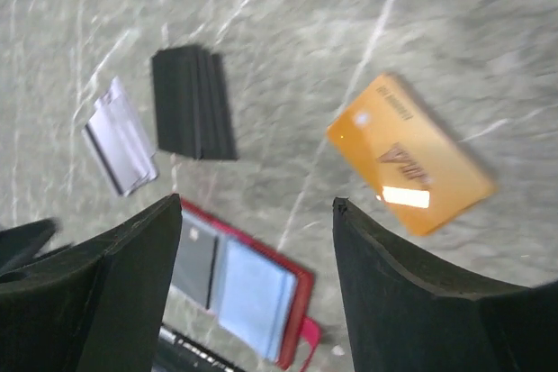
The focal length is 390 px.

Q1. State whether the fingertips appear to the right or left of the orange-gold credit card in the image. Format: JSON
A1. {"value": "left"}

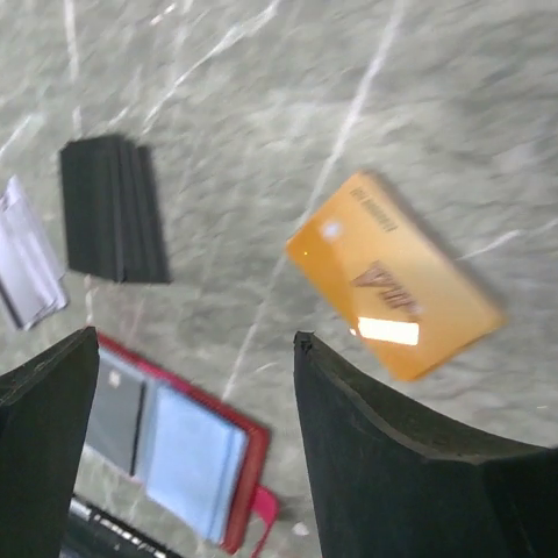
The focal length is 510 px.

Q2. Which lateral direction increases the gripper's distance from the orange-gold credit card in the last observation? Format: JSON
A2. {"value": "left"}

